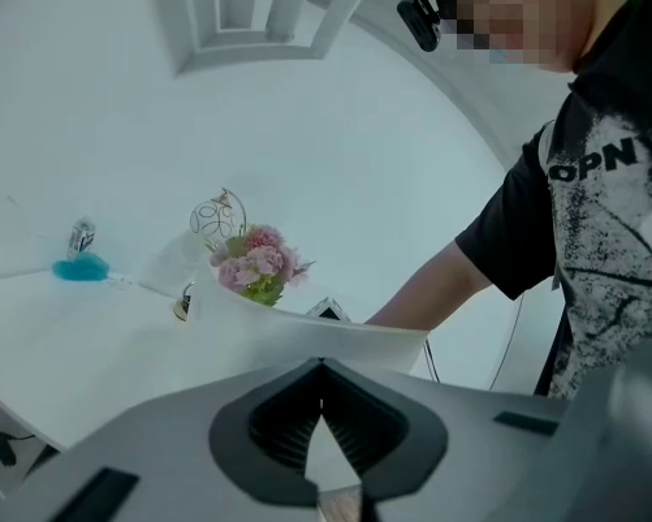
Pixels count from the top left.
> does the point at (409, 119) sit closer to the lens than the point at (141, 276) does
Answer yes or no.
No
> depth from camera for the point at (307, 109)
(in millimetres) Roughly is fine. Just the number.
709
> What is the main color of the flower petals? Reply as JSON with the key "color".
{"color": "pink"}
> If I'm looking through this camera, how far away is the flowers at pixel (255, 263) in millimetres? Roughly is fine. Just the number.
219
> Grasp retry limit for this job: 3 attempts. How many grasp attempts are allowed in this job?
3 attempts
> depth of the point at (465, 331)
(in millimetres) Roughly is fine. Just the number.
1242
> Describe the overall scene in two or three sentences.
A wide-angle view shows a white room with a white surface, a bunch of blossoms with green leaves, and a small blue item further to the left. A person in a dark short-sleeved shirt with a speckled print stands on the right, with one arm reaching down behind a pale curved edge. Dark gripper parts fill the bottom of the view.
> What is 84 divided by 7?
84 divided by 7 is 12.
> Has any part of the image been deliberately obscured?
Yes, the person's face at the top right is pixelated.
